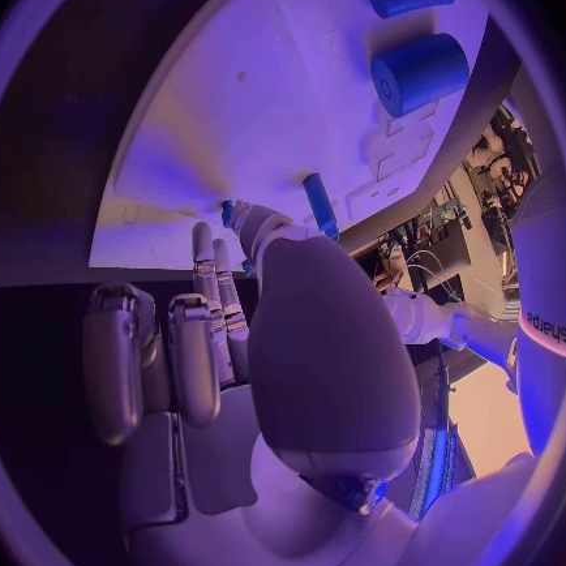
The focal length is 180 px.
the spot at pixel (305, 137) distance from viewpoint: 112 mm
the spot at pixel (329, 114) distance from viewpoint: 99 mm
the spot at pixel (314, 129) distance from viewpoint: 108 mm
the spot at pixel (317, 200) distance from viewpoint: 134 mm
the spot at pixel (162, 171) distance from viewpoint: 86 mm
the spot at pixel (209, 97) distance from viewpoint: 64 mm
